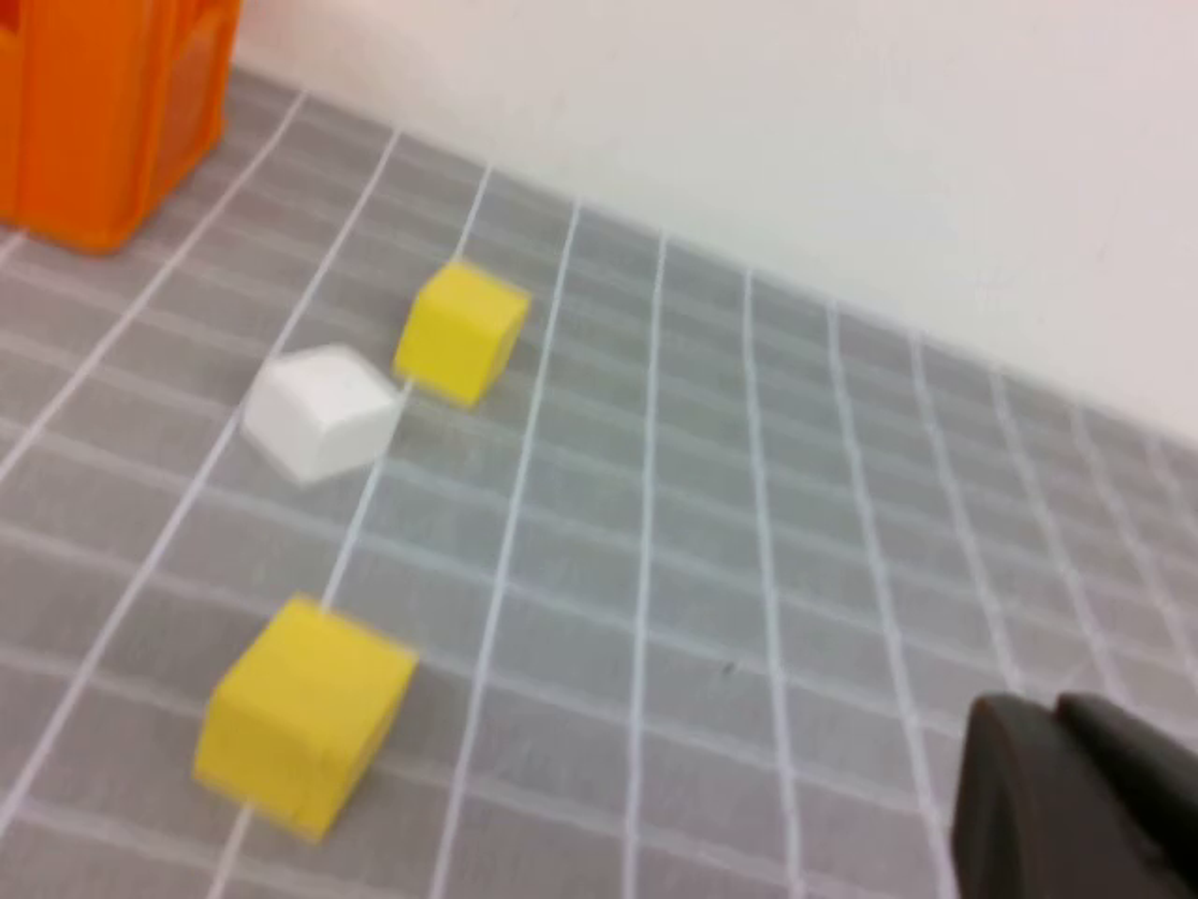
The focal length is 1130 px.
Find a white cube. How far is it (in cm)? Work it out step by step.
Pixel: (322, 412)
Edges: (270, 360), (372, 462)
Apparent size = √((372 - 270)² + (462 - 360)²) = 144 px
Real size ≈ 4.7 cm
Depth = focal length · real size / apparent size = 1130 · 4.7 / 144 = 36.9 cm
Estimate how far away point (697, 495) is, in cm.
45.2
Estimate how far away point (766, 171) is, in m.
0.600
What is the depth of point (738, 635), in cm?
39.6
